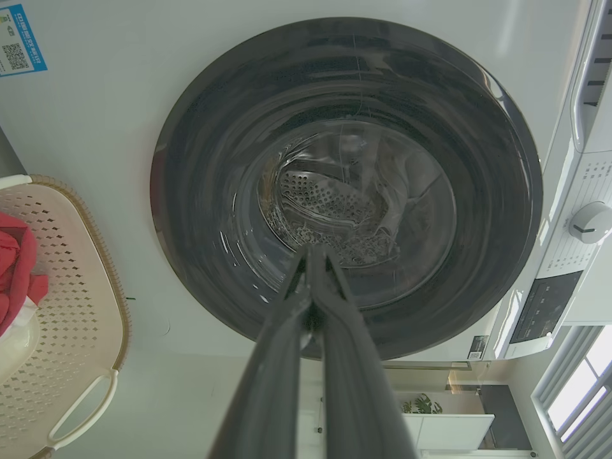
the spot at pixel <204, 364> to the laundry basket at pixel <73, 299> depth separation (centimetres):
60
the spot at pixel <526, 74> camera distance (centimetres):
31
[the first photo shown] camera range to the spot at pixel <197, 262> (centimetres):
44
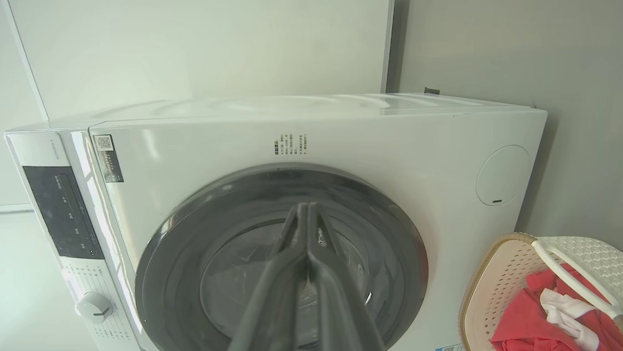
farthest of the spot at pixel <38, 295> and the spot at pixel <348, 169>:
spot at pixel <38, 295>
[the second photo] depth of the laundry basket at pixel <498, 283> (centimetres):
45
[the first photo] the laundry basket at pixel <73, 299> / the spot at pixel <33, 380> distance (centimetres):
12
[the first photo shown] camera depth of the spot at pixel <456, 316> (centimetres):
44
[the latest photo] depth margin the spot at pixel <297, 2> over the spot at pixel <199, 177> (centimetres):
52
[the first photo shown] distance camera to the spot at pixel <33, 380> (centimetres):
41
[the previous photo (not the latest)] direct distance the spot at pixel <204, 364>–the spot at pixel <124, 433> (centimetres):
40
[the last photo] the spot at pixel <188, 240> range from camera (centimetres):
40
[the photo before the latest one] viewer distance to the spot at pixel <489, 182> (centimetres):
34
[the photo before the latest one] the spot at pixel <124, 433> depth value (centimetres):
67
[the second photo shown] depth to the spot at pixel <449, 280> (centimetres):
52
